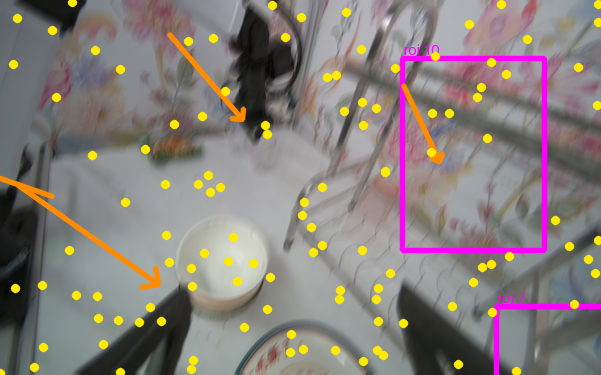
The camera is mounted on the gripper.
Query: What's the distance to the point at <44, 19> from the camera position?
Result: 200 mm
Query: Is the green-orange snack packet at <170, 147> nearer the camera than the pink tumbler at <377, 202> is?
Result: no
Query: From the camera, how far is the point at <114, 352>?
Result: 61 mm
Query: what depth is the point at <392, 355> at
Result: 325 mm
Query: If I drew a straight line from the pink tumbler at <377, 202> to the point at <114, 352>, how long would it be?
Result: 451 mm
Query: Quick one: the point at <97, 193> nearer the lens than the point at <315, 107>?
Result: yes
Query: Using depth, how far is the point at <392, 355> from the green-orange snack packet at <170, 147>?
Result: 616 mm
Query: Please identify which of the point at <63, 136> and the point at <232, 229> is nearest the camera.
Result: the point at <232, 229>
